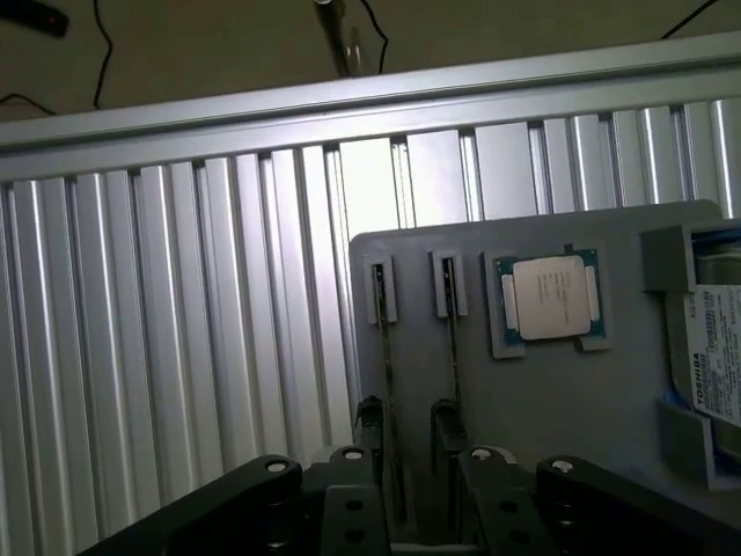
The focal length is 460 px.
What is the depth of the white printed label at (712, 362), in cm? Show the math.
Actual size ≈ 6.2 cm
Edges: (712, 285), (712, 416)
Apparent size = 416 - 285 = 131 px
Distance = focal length * actual size / apparent size = 460 * 6.2 / 131 = 21.8 cm
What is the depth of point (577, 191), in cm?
26.0
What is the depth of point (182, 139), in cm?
27.1
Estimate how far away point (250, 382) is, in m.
0.266
